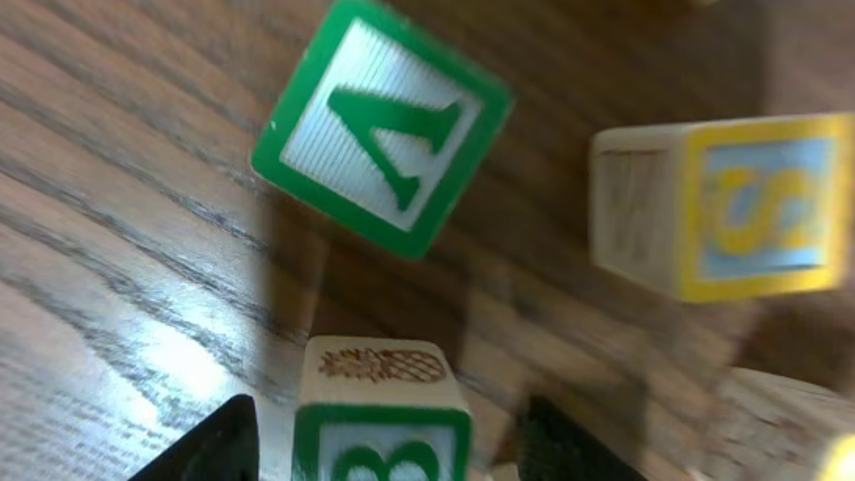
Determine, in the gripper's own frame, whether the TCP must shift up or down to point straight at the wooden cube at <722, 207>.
To aim directly at the wooden cube at <722, 207>, the end effector must shift, in its own frame, up.

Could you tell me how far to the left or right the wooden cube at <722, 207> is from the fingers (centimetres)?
5.7 centimetres to the right to line up with the wooden cube at <722, 207>.

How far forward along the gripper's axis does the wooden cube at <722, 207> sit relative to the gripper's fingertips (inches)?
0.3 inches in the pointing direction.

